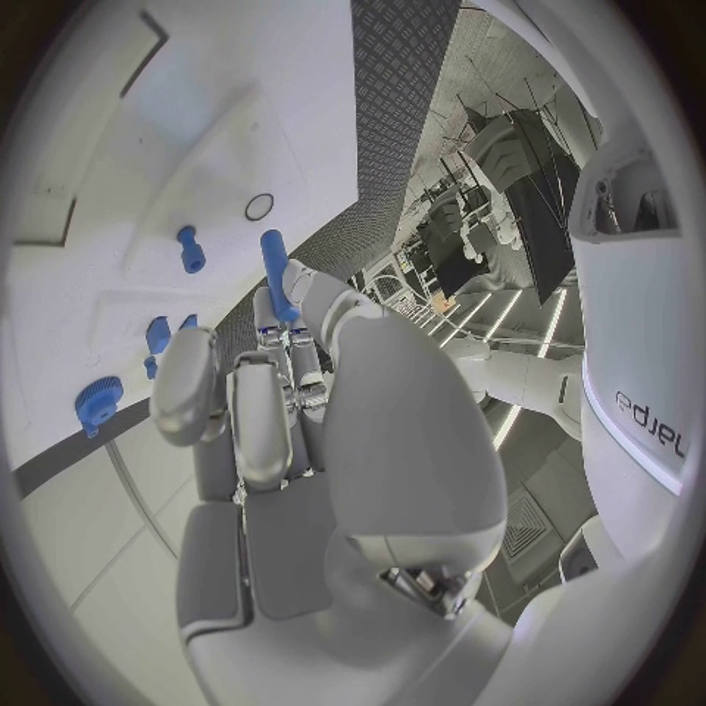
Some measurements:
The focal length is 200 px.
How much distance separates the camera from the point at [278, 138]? Approx. 3.1 inches
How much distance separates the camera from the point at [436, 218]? Approx. 74.8 inches
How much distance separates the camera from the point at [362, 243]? Approx. 14.0 inches
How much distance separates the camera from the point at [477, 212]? Approx. 78.2 inches
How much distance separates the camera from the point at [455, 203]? Approx. 73.7 inches
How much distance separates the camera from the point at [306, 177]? Approx. 4.7 inches
